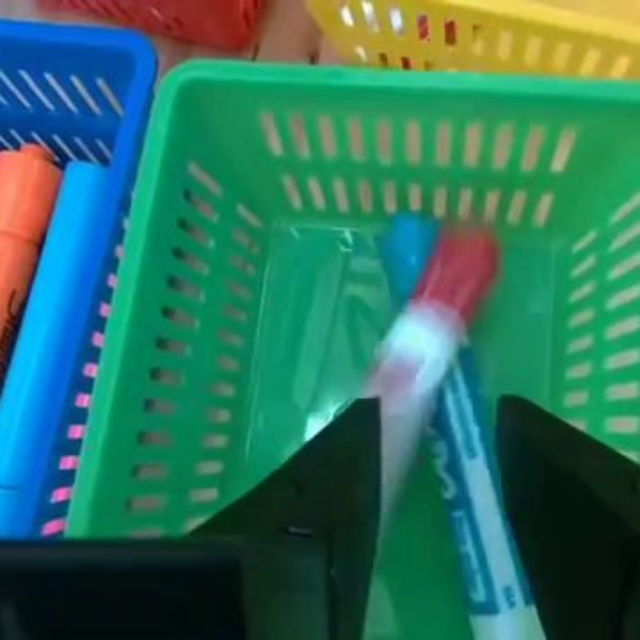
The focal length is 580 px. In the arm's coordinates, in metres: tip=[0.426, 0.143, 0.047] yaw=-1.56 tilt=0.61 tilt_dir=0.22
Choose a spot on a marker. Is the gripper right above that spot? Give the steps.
Marker: pixel (432, 338)
Where the gripper would land: (451, 436)
Offset right in the picture ≈ -0.004 m
Offset up in the picture ≈ 0.023 m
Picture right, in the arm's axes = (cos(yaw), sin(yaw)) = (cos(-1.56), sin(-1.56)) = (0.011, -1.000)
Picture up, in the arm's axes = (-sin(yaw), cos(yaw)) = (1.000, 0.011)
Move = offset right × picture right + offset up × picture up = -0.004 × (0.011, -1.000) + 0.023 × (1.000, 0.011) = (0.023, 0.004) m
Target = tip + move = (0.426, 0.143) + (0.023, 0.004) = (0.449, 0.147) m
Distance to move = √(0.023² + 0.004²) = 0.023 m
Lined up (within 0.02 m)? 0.023 ≥ 0.02, so no
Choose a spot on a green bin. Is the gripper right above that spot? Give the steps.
Green bin: pixel (184, 303)
Where the gripper would land: (451, 436)
Offset right in the picture ≈ -0.061 m
Offset up in the picture ≈ 0.030 m
Picture right, in the arm's axes = (cos(yaw), sin(yaw)) = (cos(-1.56), sin(-1.56)) = (0.011, -1.000)
Picture up, in the arm's axes = (-sin(yaw), cos(yaw)) = (1.000, 0.011)
Move = offset right × picture right + offset up × picture up = -0.061 × (0.011, -1.000) + 0.030 × (1.000, 0.011) = (0.029, 0.061) m
Target = tip + move = (0.426, 0.143) + (0.029, 0.061) = (0.455, 0.204) m
Distance to move = √(0.029² + 0.061²) = 0.068 m
Lined up (within 0.02 m)? 0.068 ≥ 0.02, so no
